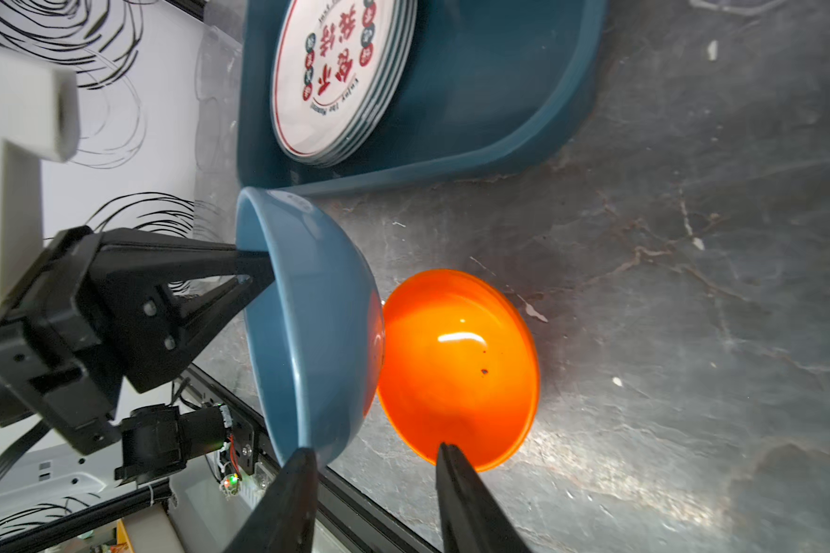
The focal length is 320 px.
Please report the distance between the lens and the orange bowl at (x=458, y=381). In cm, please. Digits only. 22.4
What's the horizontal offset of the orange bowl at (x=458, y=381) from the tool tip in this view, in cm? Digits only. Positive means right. 6.2
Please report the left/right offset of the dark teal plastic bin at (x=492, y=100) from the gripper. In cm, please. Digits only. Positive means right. 8.9
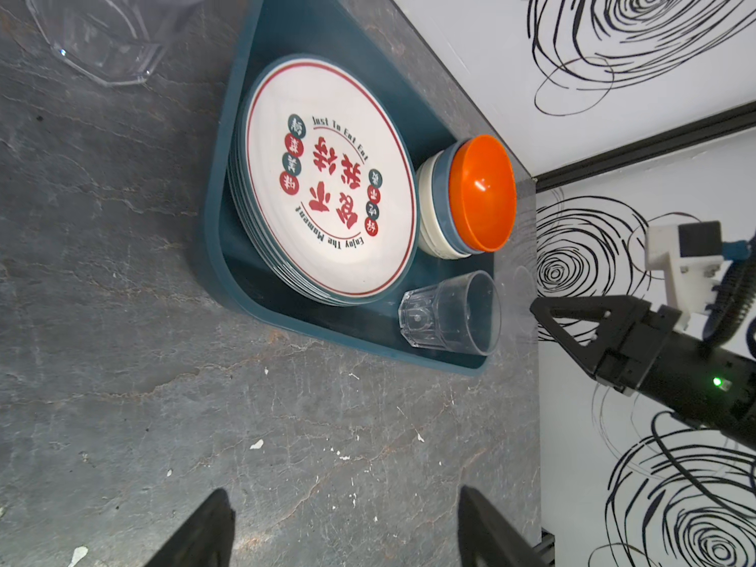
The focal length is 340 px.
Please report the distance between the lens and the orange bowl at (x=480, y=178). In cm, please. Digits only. 38.6
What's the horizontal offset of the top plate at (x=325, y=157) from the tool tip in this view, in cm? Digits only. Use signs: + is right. -1.6
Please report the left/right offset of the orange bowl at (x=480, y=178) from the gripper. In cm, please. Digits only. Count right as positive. 15.6
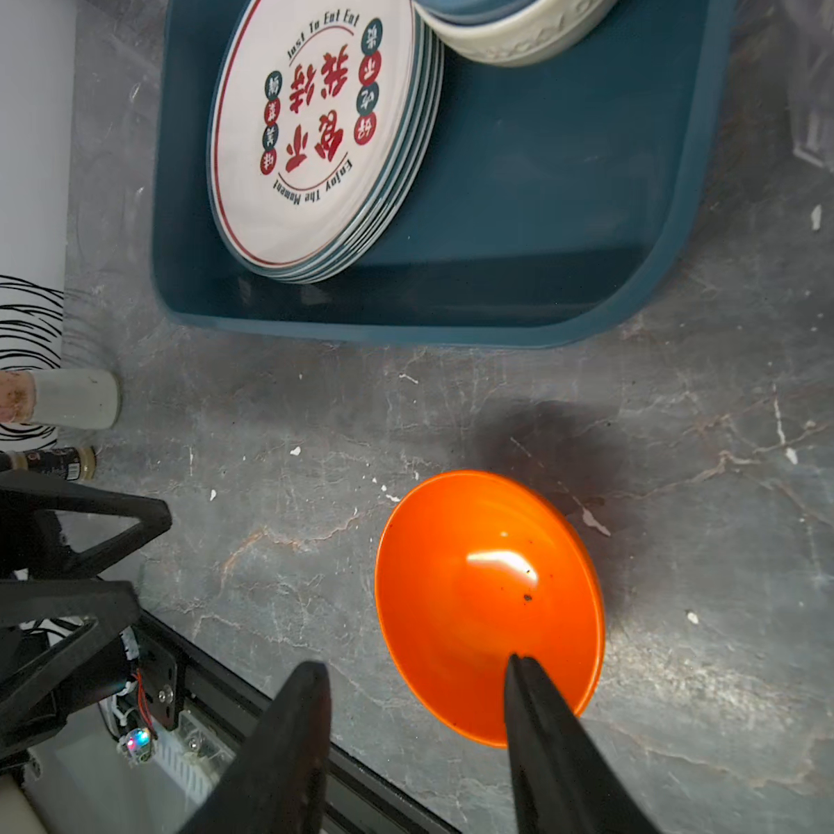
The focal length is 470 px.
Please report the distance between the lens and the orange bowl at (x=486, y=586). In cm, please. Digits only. 25.1
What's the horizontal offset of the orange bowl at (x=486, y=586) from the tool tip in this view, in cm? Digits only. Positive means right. 4.2
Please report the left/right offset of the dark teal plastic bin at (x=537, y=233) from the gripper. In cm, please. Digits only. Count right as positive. 6.8
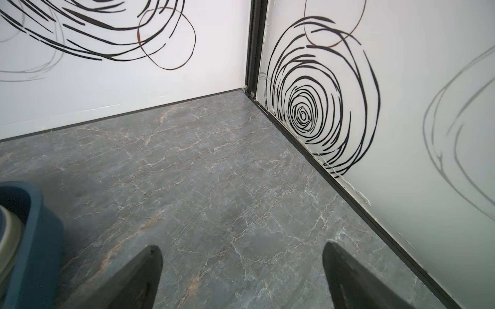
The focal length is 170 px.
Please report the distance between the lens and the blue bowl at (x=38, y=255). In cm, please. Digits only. 16.1
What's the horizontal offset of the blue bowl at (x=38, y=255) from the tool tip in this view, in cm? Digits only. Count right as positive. -18.8
